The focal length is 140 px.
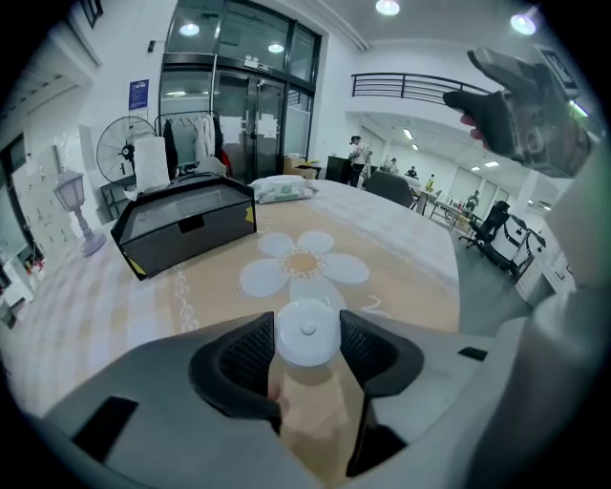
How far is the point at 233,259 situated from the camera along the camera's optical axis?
0.640ft

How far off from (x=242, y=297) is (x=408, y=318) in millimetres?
199

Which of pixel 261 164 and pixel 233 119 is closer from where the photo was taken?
pixel 233 119

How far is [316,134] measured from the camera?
136.61 inches

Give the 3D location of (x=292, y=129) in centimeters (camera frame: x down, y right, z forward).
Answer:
(-304.4, -34.9, 325.6)

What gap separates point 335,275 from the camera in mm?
195

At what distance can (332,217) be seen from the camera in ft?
1.15

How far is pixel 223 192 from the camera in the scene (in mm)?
245

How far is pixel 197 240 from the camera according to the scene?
178 millimetres

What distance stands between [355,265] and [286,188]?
0.28 meters

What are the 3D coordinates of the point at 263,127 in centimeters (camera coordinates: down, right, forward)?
(-267.9, -96.0, 273.8)

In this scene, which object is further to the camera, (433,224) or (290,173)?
(290,173)

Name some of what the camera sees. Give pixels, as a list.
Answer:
- tape measure (307, 333)

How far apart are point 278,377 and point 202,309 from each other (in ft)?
0.34

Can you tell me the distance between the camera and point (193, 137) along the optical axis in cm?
181.6

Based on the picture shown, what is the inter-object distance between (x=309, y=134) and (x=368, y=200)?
14.096 feet

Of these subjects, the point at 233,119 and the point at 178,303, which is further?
the point at 233,119

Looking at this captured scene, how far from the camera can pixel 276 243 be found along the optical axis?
240 millimetres
